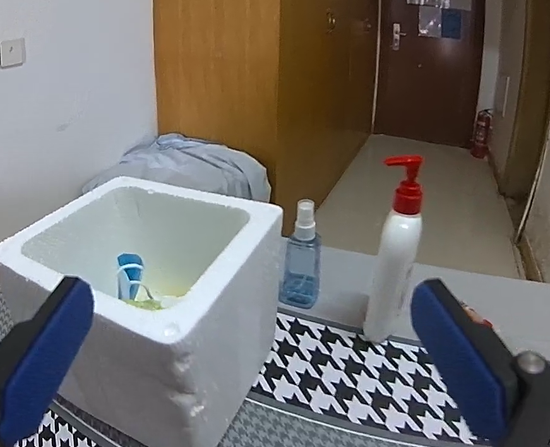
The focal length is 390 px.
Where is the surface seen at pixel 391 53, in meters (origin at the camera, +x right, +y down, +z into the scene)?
(1.157, -1.606, 3.364)

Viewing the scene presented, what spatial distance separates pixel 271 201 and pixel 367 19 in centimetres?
208.9

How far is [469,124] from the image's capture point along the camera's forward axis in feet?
11.057

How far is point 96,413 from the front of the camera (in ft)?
0.928

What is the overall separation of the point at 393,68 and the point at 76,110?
10.203ft

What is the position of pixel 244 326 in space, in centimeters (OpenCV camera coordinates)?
(-2.2, 7.8, 28.4)

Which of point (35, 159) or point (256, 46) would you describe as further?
point (256, 46)

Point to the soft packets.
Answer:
(141, 297)

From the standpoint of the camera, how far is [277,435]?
0.988ft

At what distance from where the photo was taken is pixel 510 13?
2.406m

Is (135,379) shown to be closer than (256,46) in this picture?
Yes

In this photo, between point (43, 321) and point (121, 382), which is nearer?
point (43, 321)

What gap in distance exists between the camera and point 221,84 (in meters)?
1.464

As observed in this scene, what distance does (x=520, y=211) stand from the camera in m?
2.229

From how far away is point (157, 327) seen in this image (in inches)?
7.75

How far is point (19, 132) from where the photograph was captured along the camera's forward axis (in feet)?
3.326

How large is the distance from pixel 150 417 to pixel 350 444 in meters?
0.169

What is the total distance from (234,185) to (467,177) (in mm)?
2219
